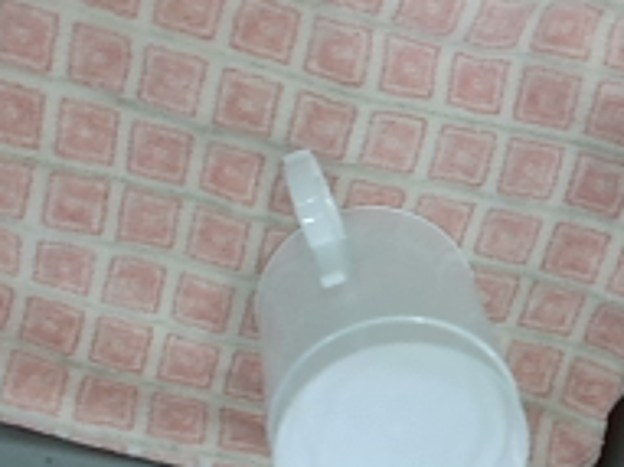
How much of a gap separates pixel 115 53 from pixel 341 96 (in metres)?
0.066

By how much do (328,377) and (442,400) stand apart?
0.029m

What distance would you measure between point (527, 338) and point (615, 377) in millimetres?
31

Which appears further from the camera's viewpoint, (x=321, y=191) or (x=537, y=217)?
(x=537, y=217)

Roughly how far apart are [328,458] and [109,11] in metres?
0.142

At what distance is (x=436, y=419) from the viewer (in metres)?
0.247

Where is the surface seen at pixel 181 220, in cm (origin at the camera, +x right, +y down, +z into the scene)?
(-4.0, -0.4, 31.2)

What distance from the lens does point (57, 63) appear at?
299 mm

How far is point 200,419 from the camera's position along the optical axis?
12.58 inches

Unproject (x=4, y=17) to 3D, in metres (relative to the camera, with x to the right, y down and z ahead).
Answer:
(-0.087, -0.061, 0.295)

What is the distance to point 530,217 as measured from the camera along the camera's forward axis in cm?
31.2

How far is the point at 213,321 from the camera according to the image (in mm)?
321

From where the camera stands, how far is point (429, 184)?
306 millimetres

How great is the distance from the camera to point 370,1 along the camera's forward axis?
287 mm

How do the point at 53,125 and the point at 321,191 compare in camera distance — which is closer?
the point at 321,191

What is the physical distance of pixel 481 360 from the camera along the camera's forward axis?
0.242 meters

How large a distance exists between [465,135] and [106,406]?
139 mm

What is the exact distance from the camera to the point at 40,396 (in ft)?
1.008

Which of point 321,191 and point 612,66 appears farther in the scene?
point 612,66

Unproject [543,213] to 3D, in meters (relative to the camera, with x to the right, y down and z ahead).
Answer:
(0.073, -0.006, 0.311)

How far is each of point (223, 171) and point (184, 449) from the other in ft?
0.288
